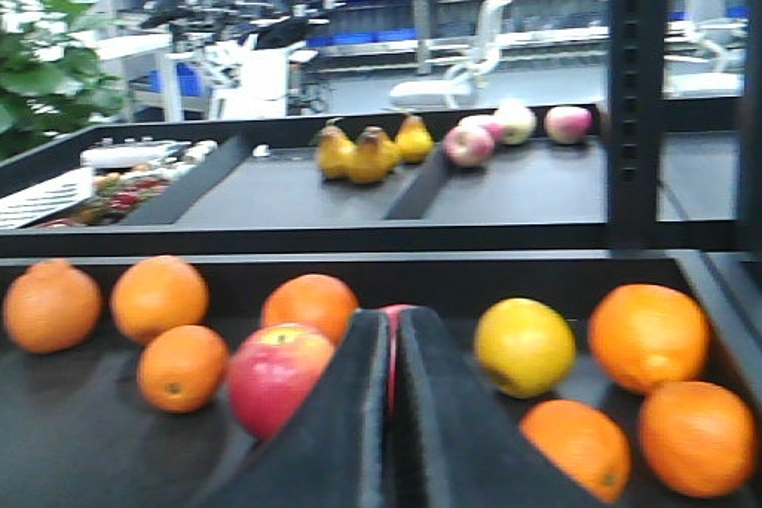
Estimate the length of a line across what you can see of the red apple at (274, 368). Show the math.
True size ≈ 9.1 cm
Edge pixels: (236, 418), (308, 325)
Size in pixels = √((308 - 236)² + (418 - 325)²) = 118 px
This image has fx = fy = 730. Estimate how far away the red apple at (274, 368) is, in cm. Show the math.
Depth = focal length · true size / size in pixels = 730 · 9.1 / 118 = 56.3 cm
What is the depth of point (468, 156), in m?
1.332
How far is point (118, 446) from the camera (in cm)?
62.4
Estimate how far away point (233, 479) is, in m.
0.071
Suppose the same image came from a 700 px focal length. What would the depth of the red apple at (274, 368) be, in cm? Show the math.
Depth = focal length · true size / size in pixels = 700 · 9.1 / 118 = 54.0 cm
